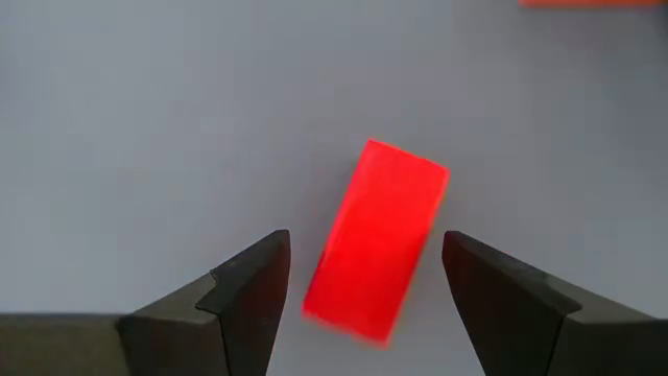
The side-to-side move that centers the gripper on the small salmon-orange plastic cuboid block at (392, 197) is 0.3 inches to the right.
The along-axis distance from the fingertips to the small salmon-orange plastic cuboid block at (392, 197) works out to 0.3 inches.
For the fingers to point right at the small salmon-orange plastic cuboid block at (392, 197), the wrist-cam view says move up.
